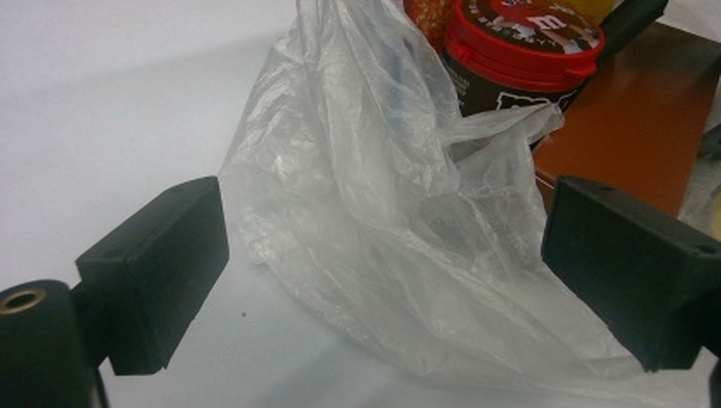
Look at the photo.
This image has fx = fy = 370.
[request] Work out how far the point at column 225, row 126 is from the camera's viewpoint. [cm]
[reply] 20.8cm.
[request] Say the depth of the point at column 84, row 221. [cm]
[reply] 15.7cm.
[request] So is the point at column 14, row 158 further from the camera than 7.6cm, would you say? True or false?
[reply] True.
